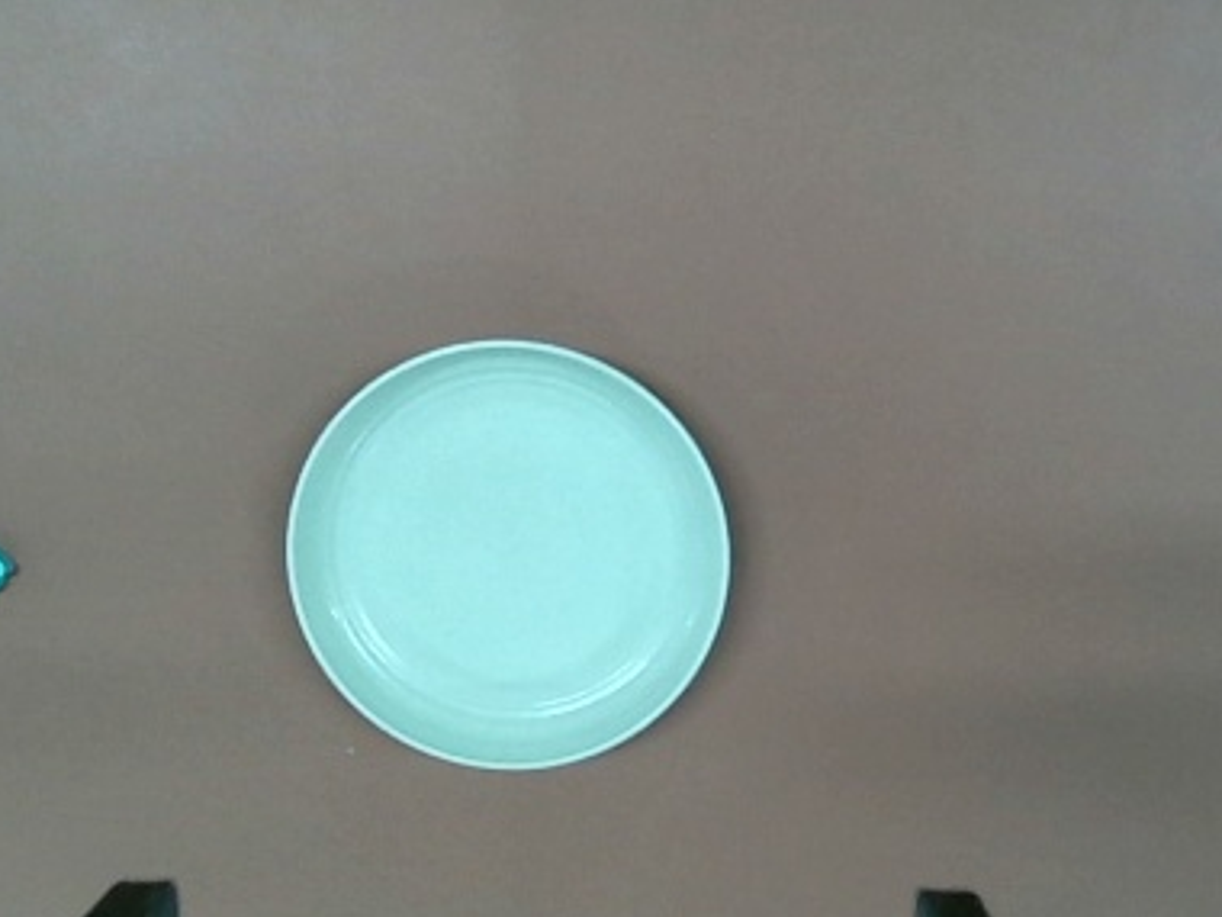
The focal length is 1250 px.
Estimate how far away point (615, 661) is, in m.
0.583
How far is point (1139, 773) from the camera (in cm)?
59.1
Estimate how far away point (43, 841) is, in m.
0.618
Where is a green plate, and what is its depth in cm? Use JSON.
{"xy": [509, 555], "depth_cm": 57.9}
